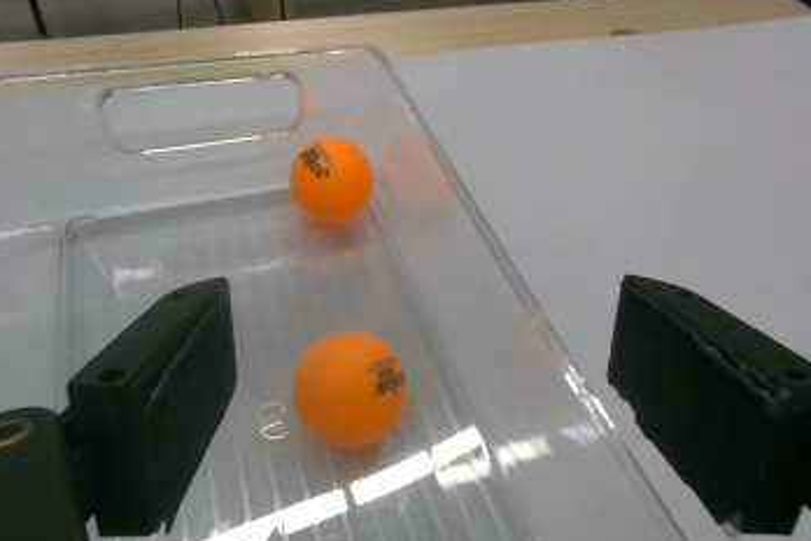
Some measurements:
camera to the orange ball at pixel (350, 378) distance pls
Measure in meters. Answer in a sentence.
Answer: The orange ball at pixel (350, 378) has a depth from the camera of 0.168 m.
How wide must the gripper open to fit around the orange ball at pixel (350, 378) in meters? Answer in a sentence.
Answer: A gripper closing on the orange ball at pixel (350, 378) needs an opening of about 0.039 m.
